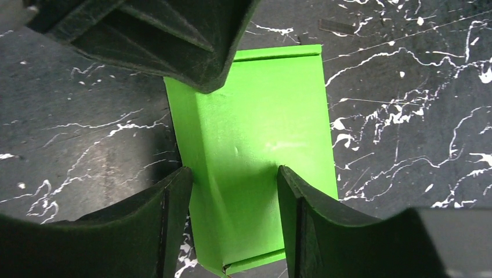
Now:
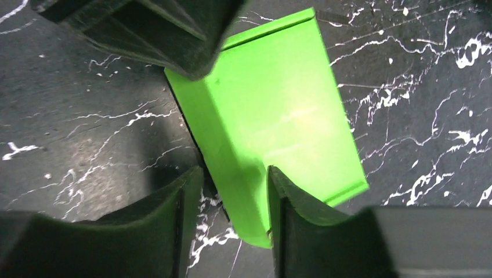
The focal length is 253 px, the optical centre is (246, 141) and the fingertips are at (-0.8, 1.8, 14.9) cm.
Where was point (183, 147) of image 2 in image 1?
[166, 161]
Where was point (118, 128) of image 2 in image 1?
[98, 139]
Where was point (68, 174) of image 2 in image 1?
[43, 185]
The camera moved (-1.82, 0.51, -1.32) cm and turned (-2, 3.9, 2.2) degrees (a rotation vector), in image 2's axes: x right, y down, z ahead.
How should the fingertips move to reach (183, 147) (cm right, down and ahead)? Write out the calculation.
Match in image 1: (166, 161)
Lens distortion: small
With the camera's turn undone = (166, 161) rotated by (2, -3.9, -2.2) degrees = (148, 156)
Shift in x = 148 - 183 = -35 px
Pixels from centre = 148 - 246 = -98 px
Depth = (focal length · move right - pixels from centre · move ahead) / shift = (253 · (-1.82) - (-98) · (-1.32)) / (-35) = (-460.46 - 129.36) / (-35) = -589.82 / (-35) = 16.9 cm
Right of the camera = (x - centre x) · depth / focal length = (183 - 246) · 16.9 / 253 = -4.2 cm
Down from the camera = (y - centre y) · depth / focal length = (147 - 141) · 16.9 / 253 = 0.4 cm
From the fingertips = (right, down, depth) - fingertips = (-4.2, 0.4, 16.9) - (-0.8, 1.8, 14.9) = (-3.4, -1.4, 2.0) cm
Would the fingertips close on that exact spot? no
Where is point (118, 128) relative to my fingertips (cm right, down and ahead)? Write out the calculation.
Match in image 1: (98, 139)
Lens distortion: small
With the camera's turn undone = (98, 139) rotated by (2, -3.9, -2.2) degrees = (74, 136)
Shift in x = 74 - 118 = -44 px
Pixels from centre = 74 - 246 = -172 px
Depth = (focal length · move right - pixels from centre · move ahead) / shift = (253 · (-1.82) - (-172) · (-1.32)) / (-44) = (-460.46 - 227.04) / (-44) = -687.5 / (-44) = 15.6 cm
Right of the camera = (x - centre x) · depth / focal length = (118 - 246) · 15.6 / 253 = -7.9 cm
Down from the camera = (y - centre y) · depth / focal length = (128 - 141) · 15.6 / 253 = -0.8 cm
From the fingertips = (right, down, depth) - fingertips = (-7.9, -0.8, 15.6) - (-0.8, 1.8, 14.9) = (-7.1, -2.6, 0.7) cm
Would the fingertips close on that exact spot? no
